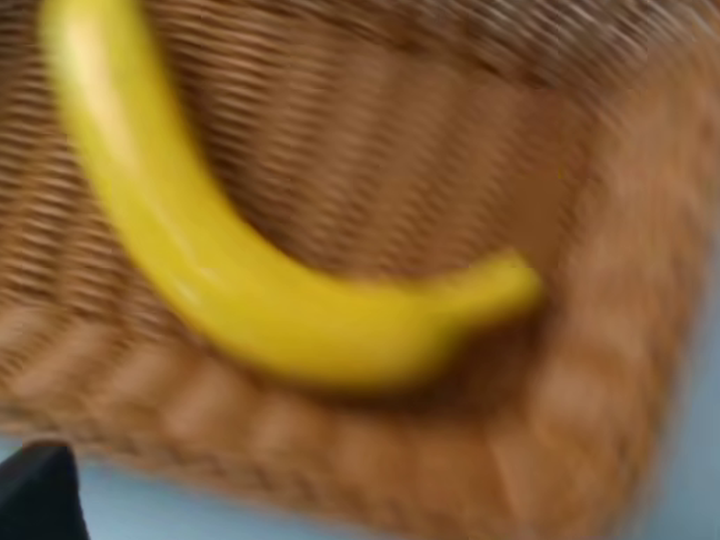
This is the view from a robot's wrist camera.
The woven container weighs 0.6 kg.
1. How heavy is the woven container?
0.6 kg
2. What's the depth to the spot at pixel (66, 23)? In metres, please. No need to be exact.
Around 0.30 m.
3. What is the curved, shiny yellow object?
A banana
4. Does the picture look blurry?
Yes, the picture is blurry.
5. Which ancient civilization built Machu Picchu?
Machu Picchu was built by the Inca civilization.
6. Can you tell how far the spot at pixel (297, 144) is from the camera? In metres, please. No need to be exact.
Around 0.31 m.
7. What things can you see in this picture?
There is a banana in a brown woven basket on a pale bluish surface, plus a dark object at the lower left edge.
